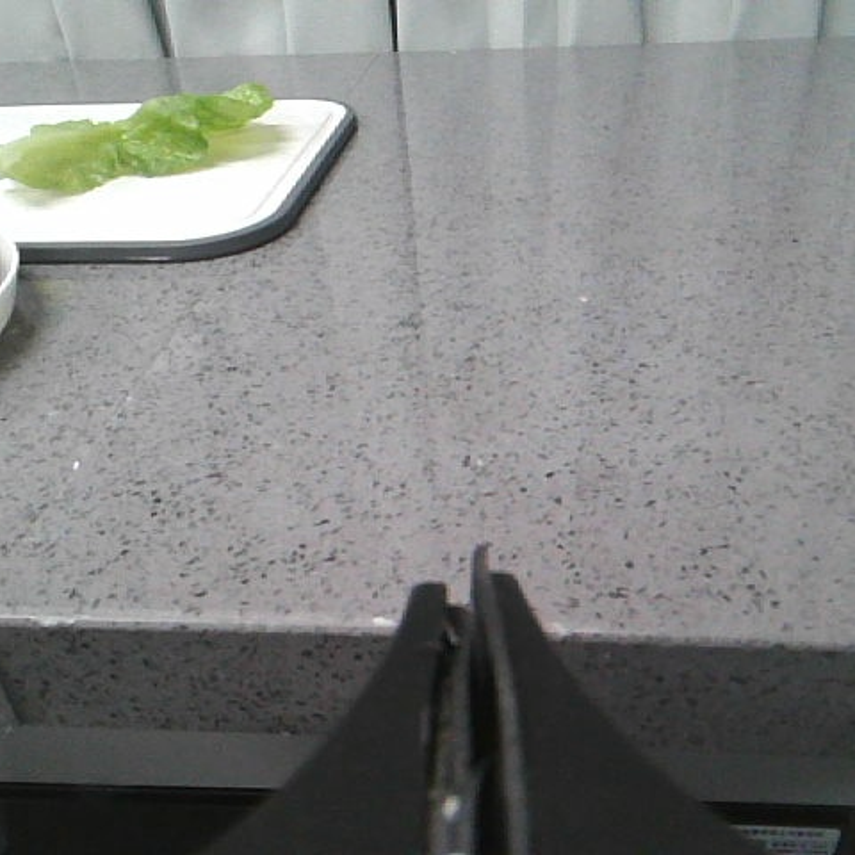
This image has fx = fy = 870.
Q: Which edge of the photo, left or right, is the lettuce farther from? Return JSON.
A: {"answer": "right"}
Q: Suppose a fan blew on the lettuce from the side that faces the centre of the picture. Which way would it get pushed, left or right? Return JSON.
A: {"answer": "left"}
